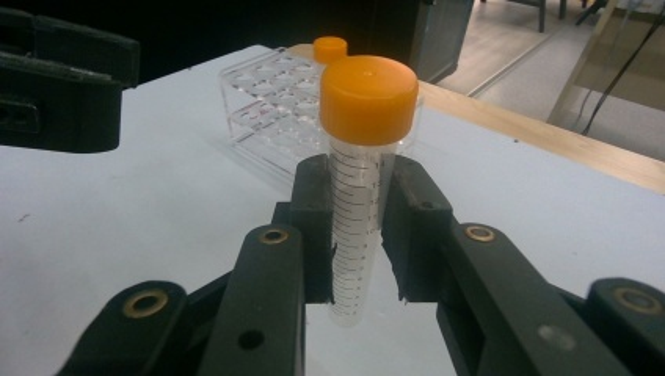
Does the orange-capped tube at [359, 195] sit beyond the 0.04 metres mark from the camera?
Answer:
yes
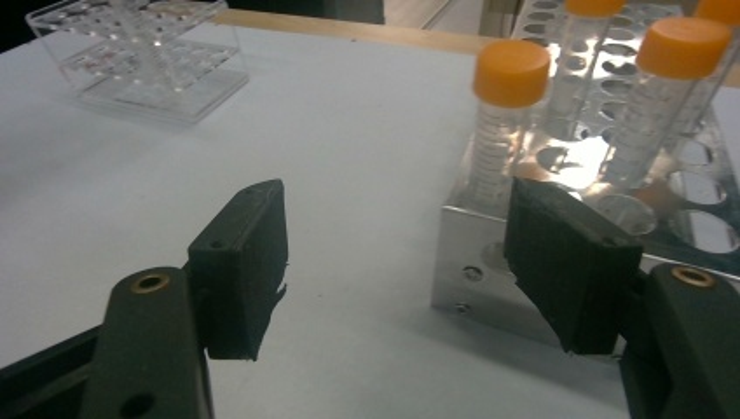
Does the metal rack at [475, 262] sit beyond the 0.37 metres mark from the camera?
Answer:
no
